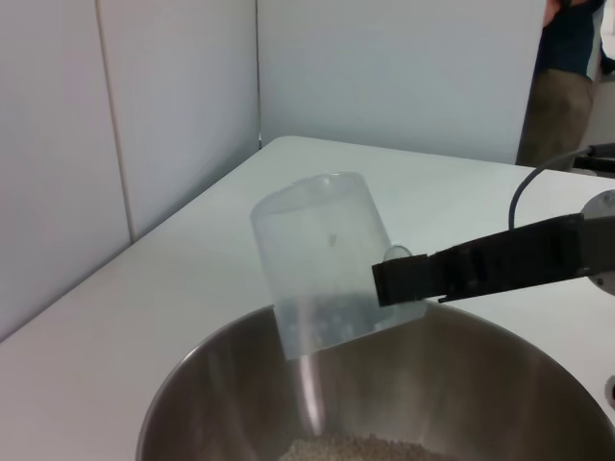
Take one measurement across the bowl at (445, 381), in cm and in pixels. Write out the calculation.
Physical size ≈ 20.5 cm
Edge pixels: (164, 383), (578, 383)
Apparent size = 578 - 164 = 414 px
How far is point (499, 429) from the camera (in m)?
0.333
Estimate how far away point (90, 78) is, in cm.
51.6
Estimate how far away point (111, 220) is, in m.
0.579
